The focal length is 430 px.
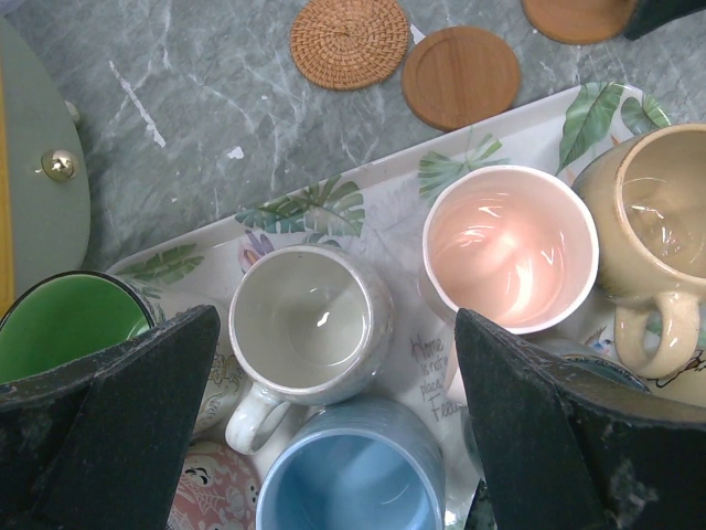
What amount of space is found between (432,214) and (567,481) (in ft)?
0.550

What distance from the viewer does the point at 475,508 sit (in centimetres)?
24.7

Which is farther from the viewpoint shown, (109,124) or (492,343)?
(109,124)

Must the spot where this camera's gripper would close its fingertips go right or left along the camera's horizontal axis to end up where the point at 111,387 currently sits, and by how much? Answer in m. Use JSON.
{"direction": "left", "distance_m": 0.049}

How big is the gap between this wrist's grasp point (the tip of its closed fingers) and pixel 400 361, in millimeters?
159

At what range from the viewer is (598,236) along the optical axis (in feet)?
0.748

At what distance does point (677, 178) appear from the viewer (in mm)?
260

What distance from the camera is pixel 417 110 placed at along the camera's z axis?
33.5 cm

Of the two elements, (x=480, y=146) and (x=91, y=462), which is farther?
(x=480, y=146)

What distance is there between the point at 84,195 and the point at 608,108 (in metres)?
0.401

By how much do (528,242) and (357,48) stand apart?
211 mm

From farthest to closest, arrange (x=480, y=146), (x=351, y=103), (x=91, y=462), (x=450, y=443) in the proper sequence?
(x=351, y=103) > (x=480, y=146) > (x=450, y=443) > (x=91, y=462)

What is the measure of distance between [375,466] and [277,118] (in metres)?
0.273

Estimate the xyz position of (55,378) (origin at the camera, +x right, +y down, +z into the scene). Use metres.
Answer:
(-0.060, 0.022, 0.087)

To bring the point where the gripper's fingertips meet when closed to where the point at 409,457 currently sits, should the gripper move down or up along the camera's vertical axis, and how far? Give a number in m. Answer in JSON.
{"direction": "down", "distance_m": 0.071}

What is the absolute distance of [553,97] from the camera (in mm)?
312

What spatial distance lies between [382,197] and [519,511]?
0.256m

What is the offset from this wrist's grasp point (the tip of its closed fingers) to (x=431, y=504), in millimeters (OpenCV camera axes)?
(36, 91, 50)

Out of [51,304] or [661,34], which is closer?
[51,304]

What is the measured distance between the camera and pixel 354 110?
347mm

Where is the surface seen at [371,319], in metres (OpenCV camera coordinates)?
(0.010, 0.026, 0.222)

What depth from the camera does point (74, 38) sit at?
0.395m

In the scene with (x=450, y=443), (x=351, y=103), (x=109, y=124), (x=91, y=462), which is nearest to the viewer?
(x=91, y=462)

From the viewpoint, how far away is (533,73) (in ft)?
1.099

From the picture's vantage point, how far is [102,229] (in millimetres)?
355

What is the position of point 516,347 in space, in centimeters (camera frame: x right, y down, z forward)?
(4.0, 1.9, 10.3)

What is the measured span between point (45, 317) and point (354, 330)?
0.184m
